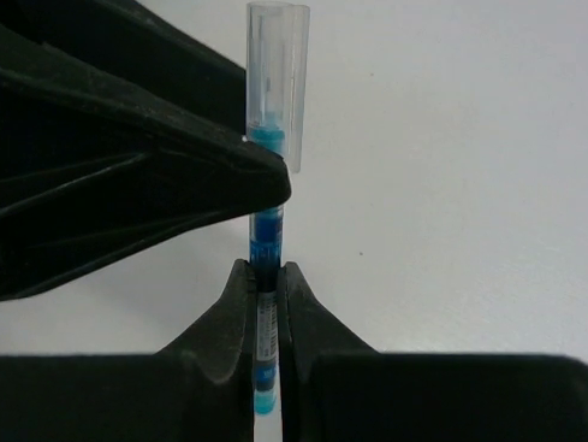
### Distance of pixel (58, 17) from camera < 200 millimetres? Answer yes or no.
yes

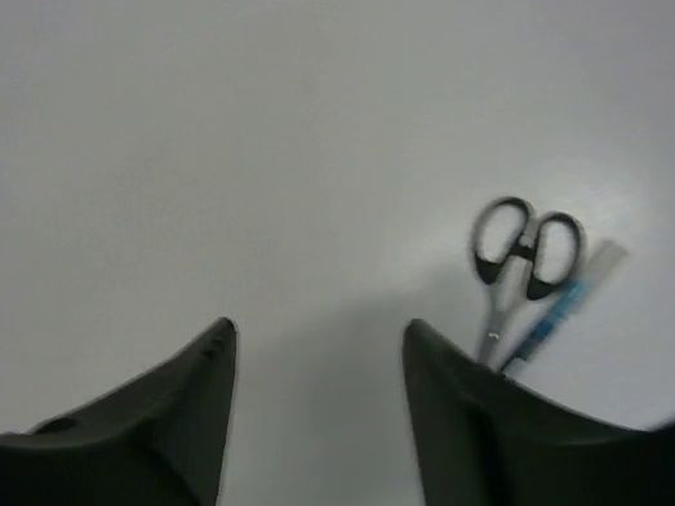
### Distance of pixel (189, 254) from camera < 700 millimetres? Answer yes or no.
yes

